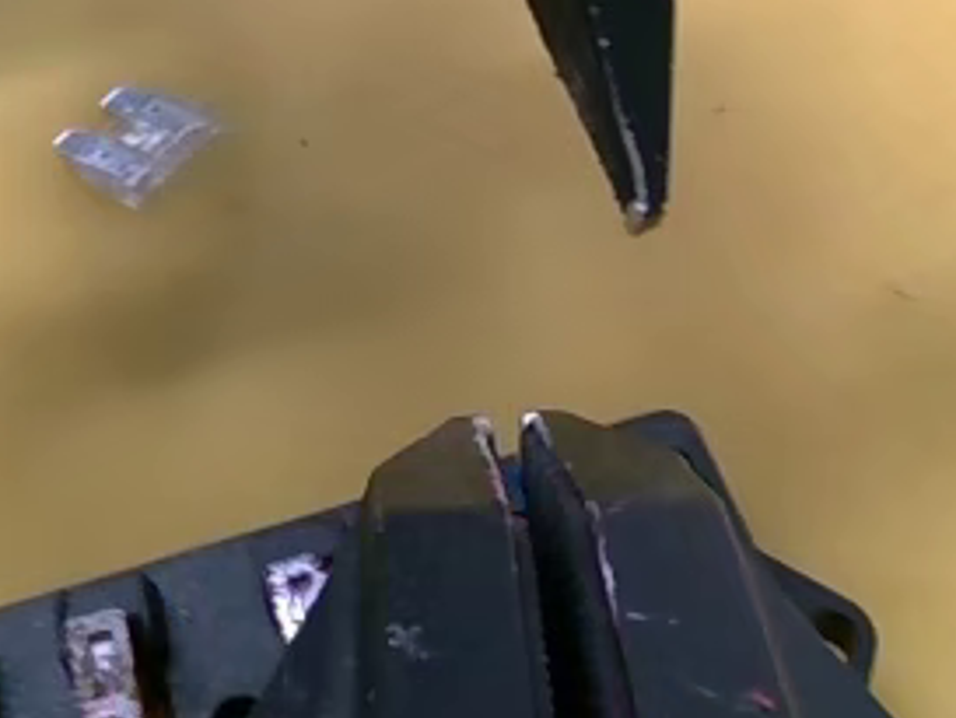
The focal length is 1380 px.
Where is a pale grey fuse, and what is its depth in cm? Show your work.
Location: (134, 141)
Edge pixels: (89, 180), (181, 98)
Size in pixels = √((181 - 89)² + (180 - 98)²) = 123 px
Real size ≈ 1.7 cm
Distance from the camera = focal length · real size / size in pixels = 1380 · 1.7 / 123 = 19.1 cm
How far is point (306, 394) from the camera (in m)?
0.161
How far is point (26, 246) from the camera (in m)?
0.182
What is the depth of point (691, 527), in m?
0.076
